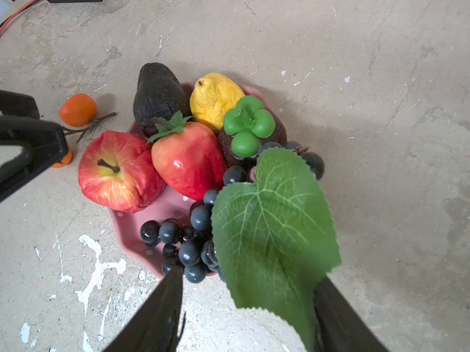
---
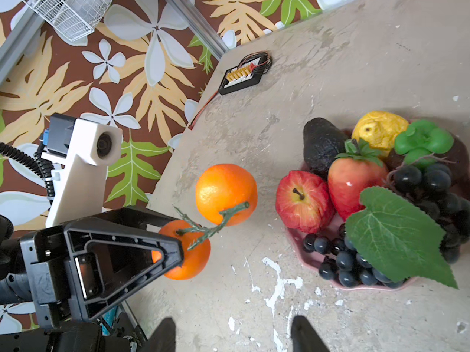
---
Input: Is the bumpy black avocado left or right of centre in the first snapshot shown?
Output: left
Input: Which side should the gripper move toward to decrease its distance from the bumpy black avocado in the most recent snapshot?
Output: right
